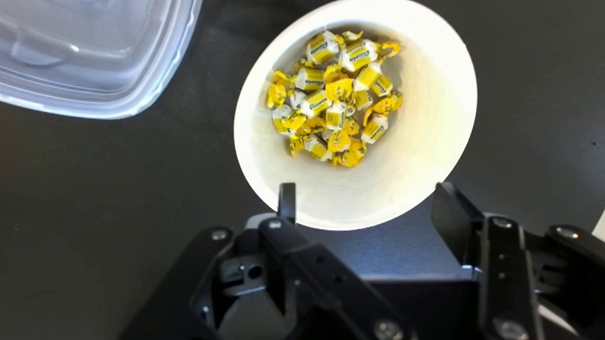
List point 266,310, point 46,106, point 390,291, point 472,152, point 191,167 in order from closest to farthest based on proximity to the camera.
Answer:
1. point 390,291
2. point 46,106
3. point 191,167
4. point 472,152
5. point 266,310

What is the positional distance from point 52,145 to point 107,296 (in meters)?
0.170

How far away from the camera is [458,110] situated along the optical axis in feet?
0.787

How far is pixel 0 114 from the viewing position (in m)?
0.259

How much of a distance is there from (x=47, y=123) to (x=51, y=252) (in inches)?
5.12

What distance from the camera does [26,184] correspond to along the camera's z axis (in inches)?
11.32

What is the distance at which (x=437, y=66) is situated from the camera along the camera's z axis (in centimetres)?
23.4

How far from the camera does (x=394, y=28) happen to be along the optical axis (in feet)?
0.725

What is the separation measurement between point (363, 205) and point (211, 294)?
19.5 cm

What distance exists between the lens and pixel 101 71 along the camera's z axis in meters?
0.251

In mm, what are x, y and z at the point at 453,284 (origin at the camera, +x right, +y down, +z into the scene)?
(41, 31, 95)

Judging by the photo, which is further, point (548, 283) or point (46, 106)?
point (46, 106)

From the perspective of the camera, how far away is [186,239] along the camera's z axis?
0.339 m

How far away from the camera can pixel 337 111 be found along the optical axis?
0.264 m

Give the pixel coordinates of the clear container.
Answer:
[90, 56]

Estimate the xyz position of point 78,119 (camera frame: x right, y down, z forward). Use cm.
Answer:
(-17.6, -4.0, 27.1)

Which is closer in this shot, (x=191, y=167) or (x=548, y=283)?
(x=548, y=283)

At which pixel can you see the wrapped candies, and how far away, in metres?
[341,89], 0.253 metres

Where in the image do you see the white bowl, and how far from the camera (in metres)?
(430, 108), 0.261 metres

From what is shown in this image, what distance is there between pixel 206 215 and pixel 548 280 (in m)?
0.278
